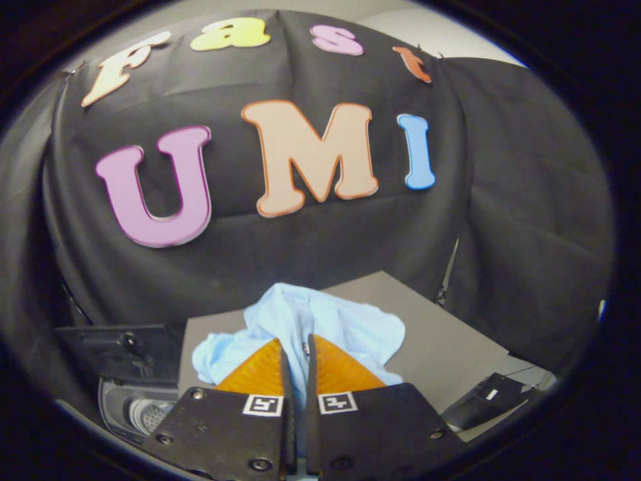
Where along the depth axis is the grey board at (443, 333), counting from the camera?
22.6 cm from the camera.
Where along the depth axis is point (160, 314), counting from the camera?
47.8 cm from the camera.
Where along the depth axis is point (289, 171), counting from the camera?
44.6 cm from the camera.
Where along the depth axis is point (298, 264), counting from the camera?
56.3 cm from the camera.
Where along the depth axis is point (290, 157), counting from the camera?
43.6 cm from the camera.
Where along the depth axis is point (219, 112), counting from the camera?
35.1 cm from the camera.
